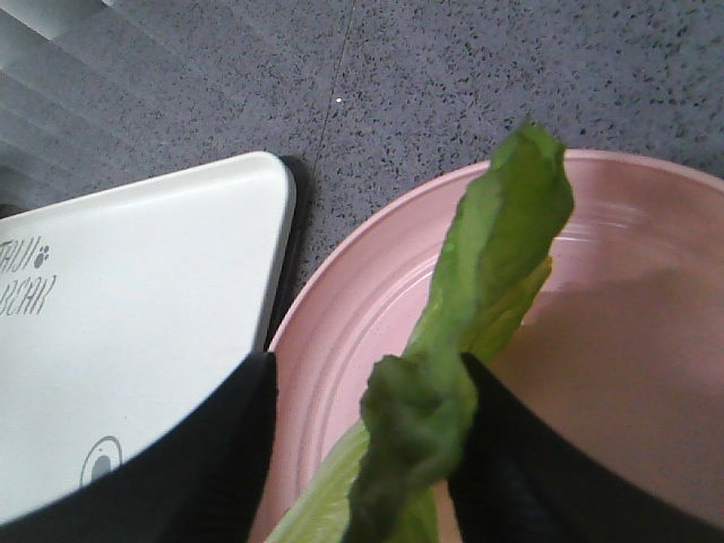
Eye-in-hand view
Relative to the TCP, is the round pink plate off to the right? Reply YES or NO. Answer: YES.
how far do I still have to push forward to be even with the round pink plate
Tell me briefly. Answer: The gripper's remaining advance to be level with the round pink plate is 1.8 in.
